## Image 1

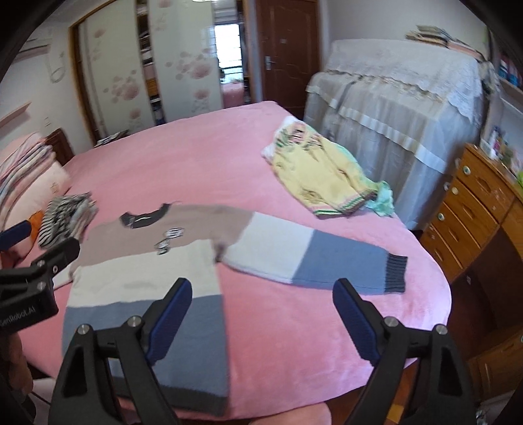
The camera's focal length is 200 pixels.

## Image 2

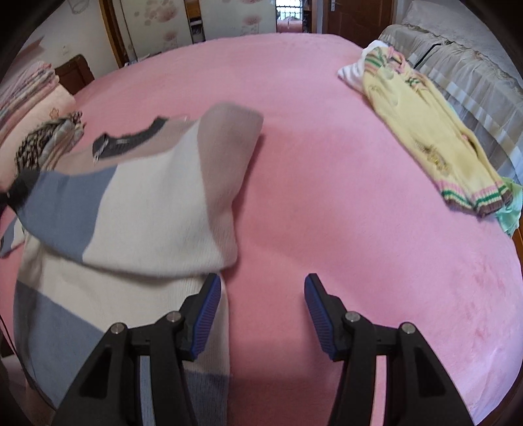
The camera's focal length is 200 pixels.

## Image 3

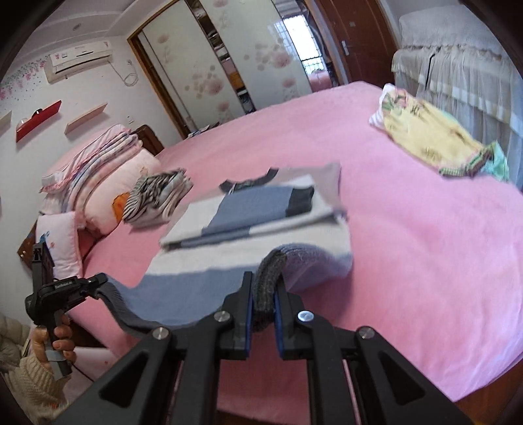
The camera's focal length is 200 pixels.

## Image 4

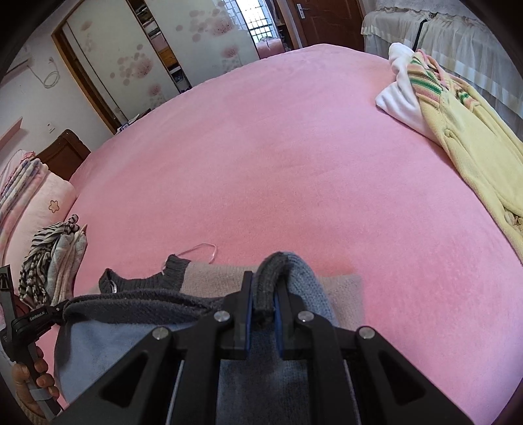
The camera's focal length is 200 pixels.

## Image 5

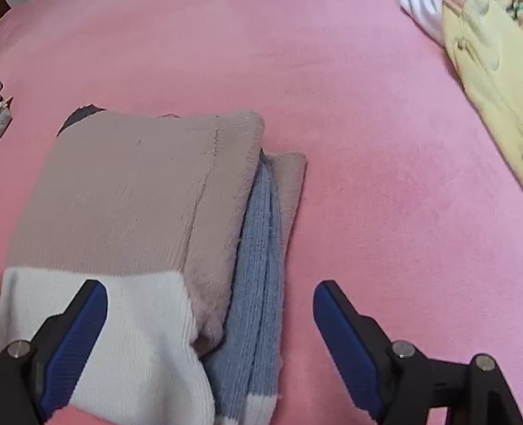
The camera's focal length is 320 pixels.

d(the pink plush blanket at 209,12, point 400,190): 16.0 inches.
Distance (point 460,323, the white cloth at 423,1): 14.6 inches.
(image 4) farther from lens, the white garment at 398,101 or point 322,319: The white garment at 398,101.
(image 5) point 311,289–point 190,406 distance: 4.3 inches.
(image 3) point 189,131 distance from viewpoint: 94.1 inches.
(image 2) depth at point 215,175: 6.0 inches.
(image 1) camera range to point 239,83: 76.0 inches.
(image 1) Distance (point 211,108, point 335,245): 85.4 inches.
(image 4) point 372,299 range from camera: 5.0 inches.
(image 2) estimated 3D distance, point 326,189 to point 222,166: 3.8 inches.
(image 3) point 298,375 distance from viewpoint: 7.0 inches.
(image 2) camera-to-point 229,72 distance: 14.4 inches.
